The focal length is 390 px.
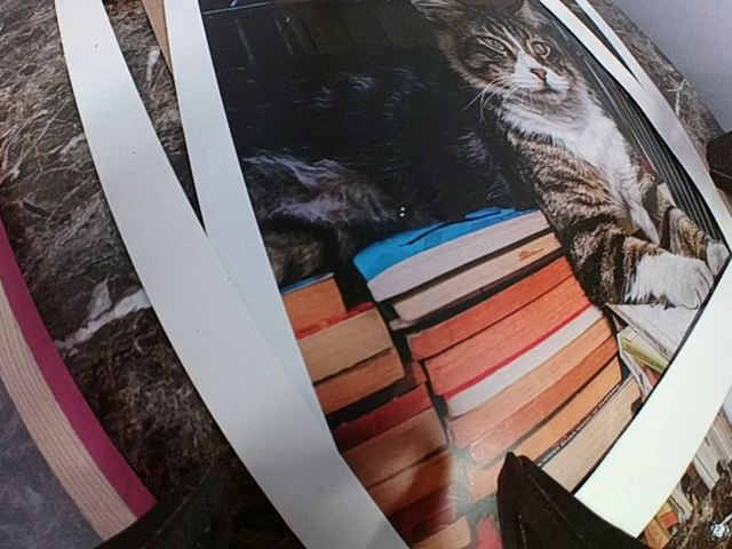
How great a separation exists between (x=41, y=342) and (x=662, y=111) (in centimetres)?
36.5

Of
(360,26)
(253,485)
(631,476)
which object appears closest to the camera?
(253,485)

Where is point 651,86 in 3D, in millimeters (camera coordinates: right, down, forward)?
(217, -139, 208)

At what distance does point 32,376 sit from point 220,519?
79mm

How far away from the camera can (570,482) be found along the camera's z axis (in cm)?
11.9

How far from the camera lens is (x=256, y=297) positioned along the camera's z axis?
11.6 centimetres

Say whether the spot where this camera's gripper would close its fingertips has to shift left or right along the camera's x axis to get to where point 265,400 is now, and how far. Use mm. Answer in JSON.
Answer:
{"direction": "left", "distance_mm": 29}

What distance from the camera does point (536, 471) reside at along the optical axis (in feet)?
0.26

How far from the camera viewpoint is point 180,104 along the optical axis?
129mm

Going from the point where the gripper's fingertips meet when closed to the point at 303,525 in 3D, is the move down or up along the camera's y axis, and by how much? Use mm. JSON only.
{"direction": "down", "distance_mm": 21}

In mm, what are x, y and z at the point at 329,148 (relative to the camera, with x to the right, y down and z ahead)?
(-9, -46, 135)

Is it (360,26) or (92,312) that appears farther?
(360,26)

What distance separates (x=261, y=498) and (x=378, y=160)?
0.12m

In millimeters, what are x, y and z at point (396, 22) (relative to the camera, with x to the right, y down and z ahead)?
(20, -124, 163)

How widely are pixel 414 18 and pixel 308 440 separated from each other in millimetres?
192

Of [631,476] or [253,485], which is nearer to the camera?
[253,485]

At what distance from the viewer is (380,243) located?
0.13m

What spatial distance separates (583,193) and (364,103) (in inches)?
4.19

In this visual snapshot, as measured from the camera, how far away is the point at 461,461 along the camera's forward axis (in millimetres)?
114

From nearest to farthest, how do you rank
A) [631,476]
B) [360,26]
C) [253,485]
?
[253,485], [631,476], [360,26]

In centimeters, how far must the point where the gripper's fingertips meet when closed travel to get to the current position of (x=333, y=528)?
2.7

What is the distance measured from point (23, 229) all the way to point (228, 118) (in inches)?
3.50

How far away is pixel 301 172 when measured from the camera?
13.0 centimetres

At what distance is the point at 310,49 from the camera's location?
0.15 meters

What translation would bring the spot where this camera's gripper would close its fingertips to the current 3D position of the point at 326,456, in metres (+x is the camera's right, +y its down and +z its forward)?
(-0.011, 0.000, 0.016)

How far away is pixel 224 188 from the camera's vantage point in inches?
4.85
